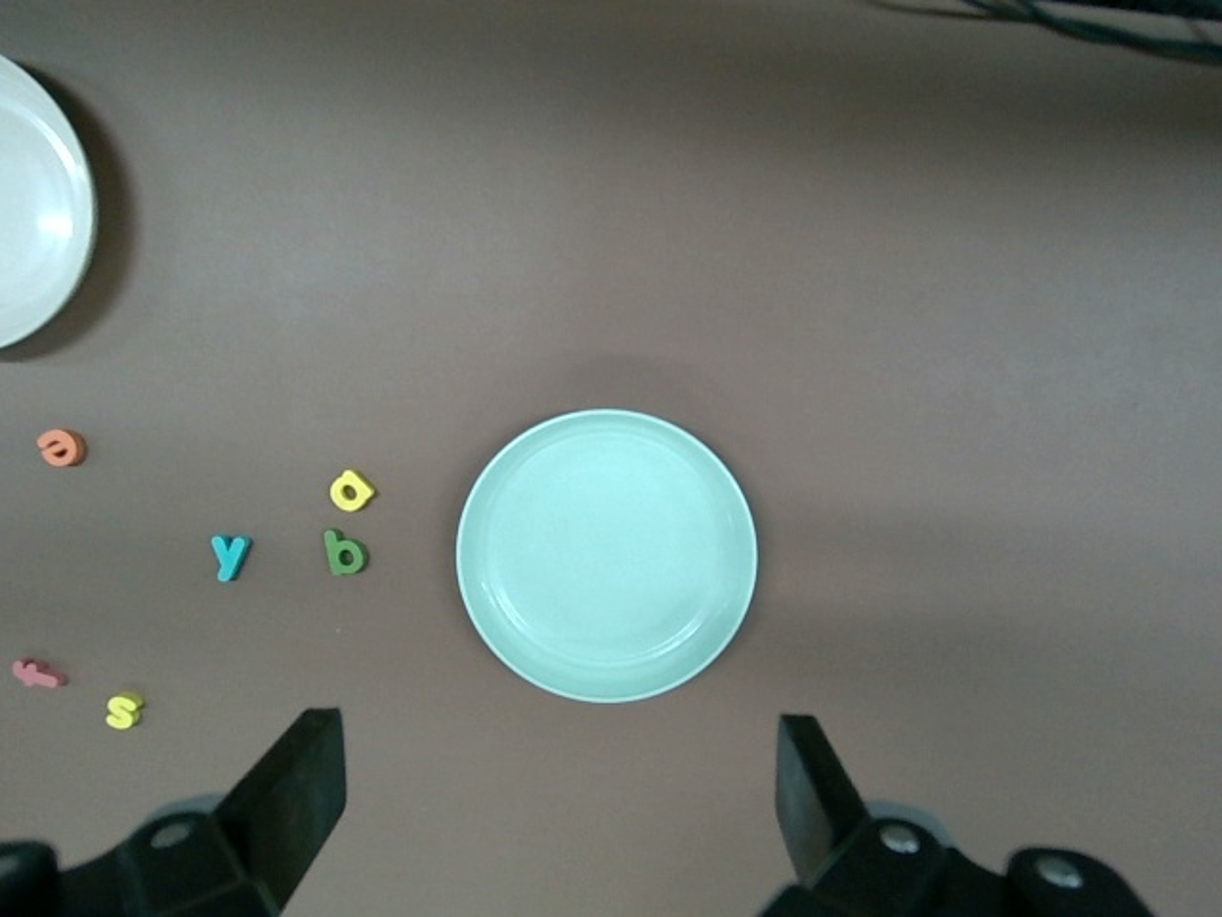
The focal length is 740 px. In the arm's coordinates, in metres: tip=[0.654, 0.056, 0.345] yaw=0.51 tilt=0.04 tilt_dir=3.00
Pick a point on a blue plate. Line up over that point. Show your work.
Blue plate: pixel (608, 533)
Going straight down, the gripper lands at: (612, 504)
Offset right in the picture ≈ -0.003 m
Offset up in the picture ≈ -0.021 m
Picture right, in the arm's axes = (cos(yaw), sin(yaw)) = (cos(0.51), sin(0.51)) = (0.873, 0.488)
Picture up, in the arm's axes = (-sin(yaw), cos(yaw)) = (-0.488, 0.873)
Move = offset right × picture right + offset up × picture up = -0.003 × (0.873, 0.488) + (-0.021) × (-0.488, 0.873) = (0.008, -0.020) m
Goal = tip + move = (0.654, 0.056) + (0.008, -0.020) = (0.662, 0.036) m
Distance to move = √(0.008² + (-0.020)²) = 0.022 m
Lined up before moving (within 0.02 m)? 0.022 ≥ 0.02, so no
